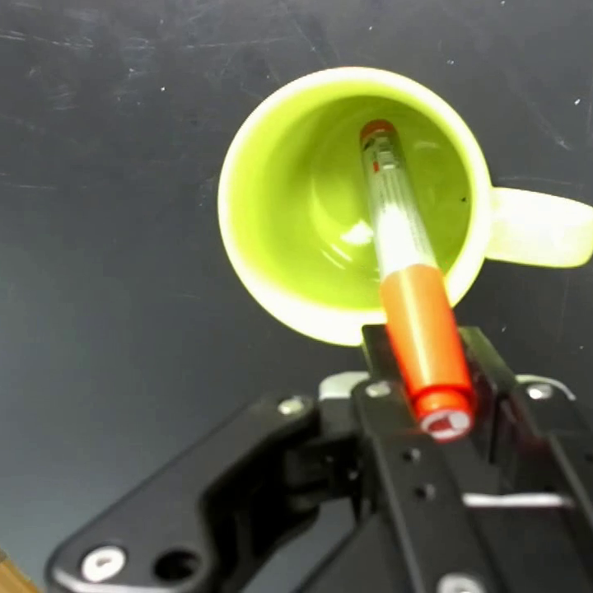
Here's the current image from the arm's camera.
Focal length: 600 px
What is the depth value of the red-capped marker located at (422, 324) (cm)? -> 15.3 cm.
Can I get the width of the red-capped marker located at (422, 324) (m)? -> 0.017 m.
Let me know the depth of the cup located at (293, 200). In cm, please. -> 23.7 cm.
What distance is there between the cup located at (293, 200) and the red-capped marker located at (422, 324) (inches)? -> 4.0 in.
